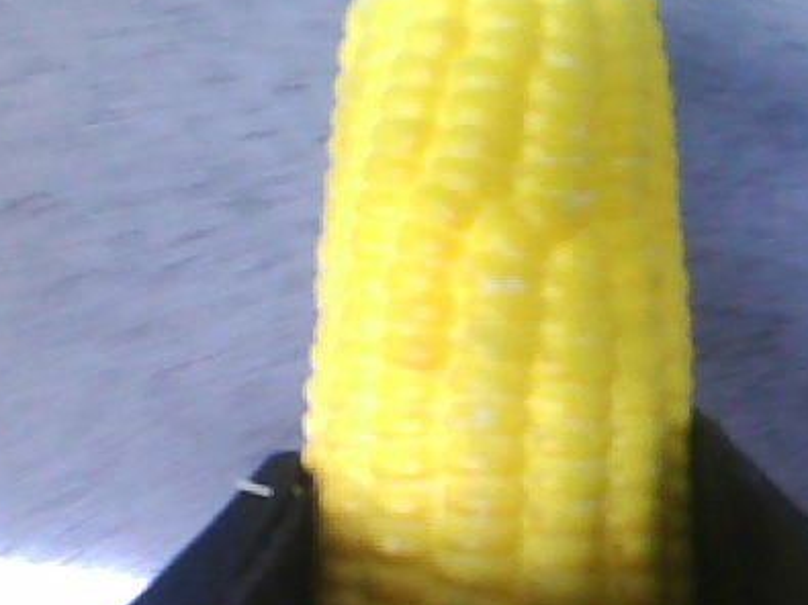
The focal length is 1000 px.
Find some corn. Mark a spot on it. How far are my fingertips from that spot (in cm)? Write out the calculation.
Where the fingertips would meet: pixel (510, 524), depth ≈ 11.7 cm
Corn: pixel (498, 415), depth ≈ 9.9 cm
Ahead = object depth - fingertip depth = 9.9 - 11.7 = -1.8 cm
Right of the fingertips ≈ -0.2 cm
Down from the fingertips ≈ -1.5 cm
Total distance = √(ahead² + right² + down²) = √((-1.8)² + (-0.2)² + (-1.5)²) = 2.4 cm
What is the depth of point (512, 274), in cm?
10.1
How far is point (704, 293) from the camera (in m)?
0.221
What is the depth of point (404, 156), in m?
0.105
